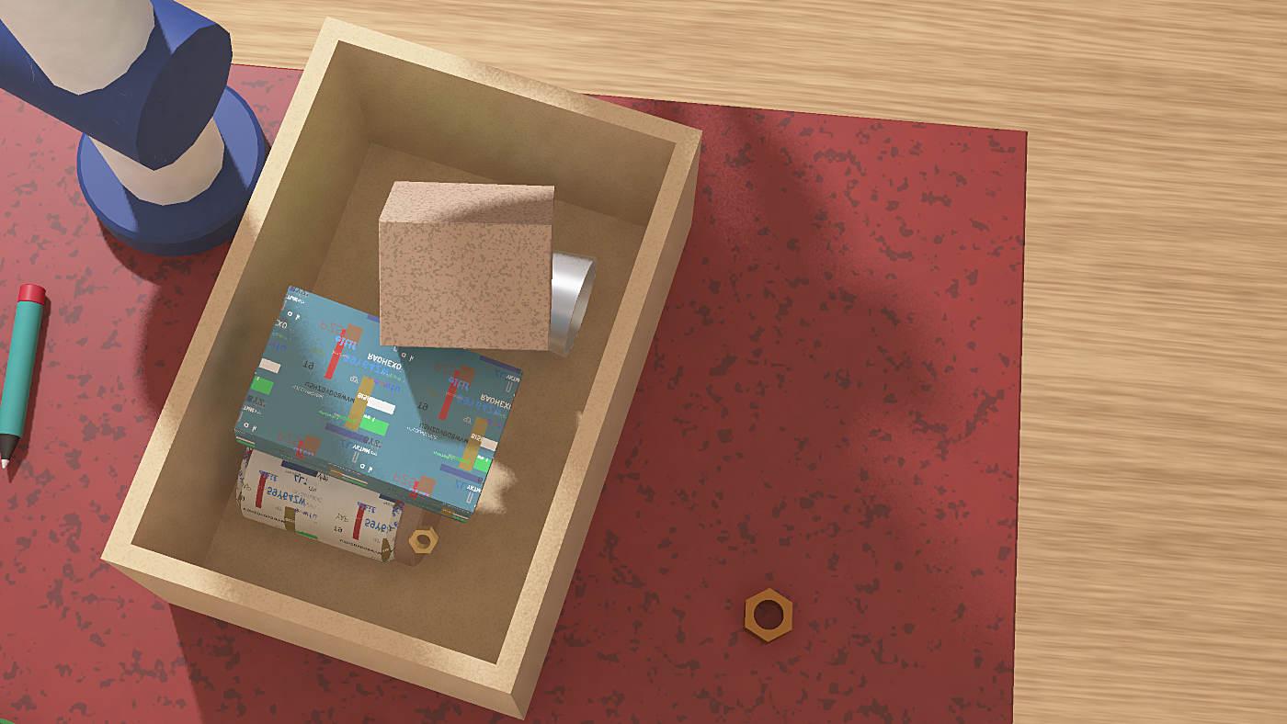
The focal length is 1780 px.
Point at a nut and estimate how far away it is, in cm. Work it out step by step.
Pixel: (780, 605)
Endpoints: (746, 601), (790, 631)
Size in the image = sqrt((790 - 746)^2 + (631 - 601)^2) = 53 px
Actual size: about 3.6 cm
Distance = focal length * actual size / size in the image = 1780 * 3.6 / 53 = 120.9 cm
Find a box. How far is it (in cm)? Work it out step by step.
Pixel: (466, 265)
Endpoints: (379, 263), (551, 268)
Size in the image = sqrt((551 - 379)^2 + (268 - 263)^2) = 172 px
Actual size: about 10.3 cm
Distance = focal length * actual size / size in the image = 1780 * 10.3 / 172 = 106.6 cm
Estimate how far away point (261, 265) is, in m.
1.16
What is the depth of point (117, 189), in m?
1.28
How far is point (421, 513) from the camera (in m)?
1.17
